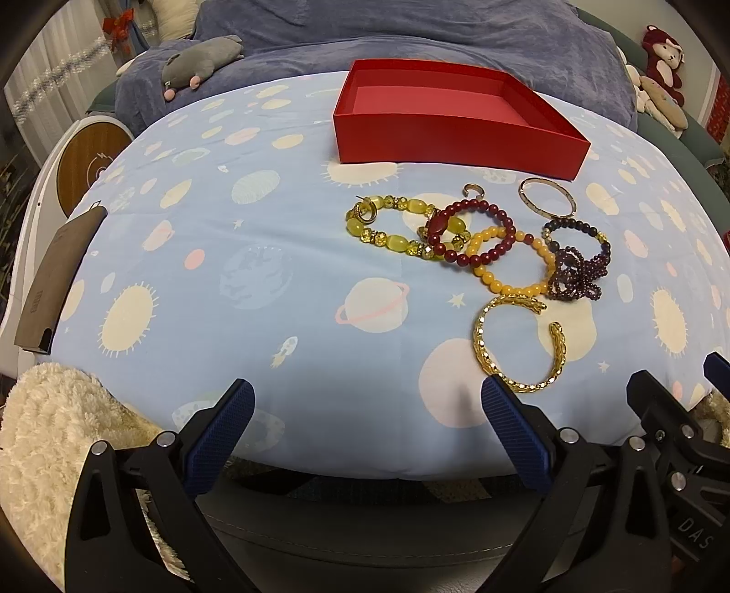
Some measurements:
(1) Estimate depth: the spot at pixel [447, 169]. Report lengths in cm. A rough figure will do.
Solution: 22 cm
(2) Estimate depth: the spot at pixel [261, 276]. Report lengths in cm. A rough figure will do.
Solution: 17 cm
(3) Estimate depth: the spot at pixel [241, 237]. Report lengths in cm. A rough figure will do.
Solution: 19 cm
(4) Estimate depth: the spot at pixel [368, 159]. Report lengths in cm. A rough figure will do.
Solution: 22 cm
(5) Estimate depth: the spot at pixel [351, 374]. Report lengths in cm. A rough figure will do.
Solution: 14 cm
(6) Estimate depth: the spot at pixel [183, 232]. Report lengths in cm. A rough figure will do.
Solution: 20 cm
